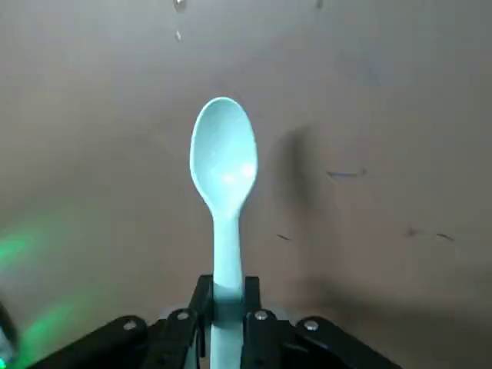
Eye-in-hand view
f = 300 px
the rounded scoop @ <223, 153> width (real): 3.3 centimetres
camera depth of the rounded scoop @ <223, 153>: 14.9 centimetres
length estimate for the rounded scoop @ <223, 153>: 5.7 centimetres
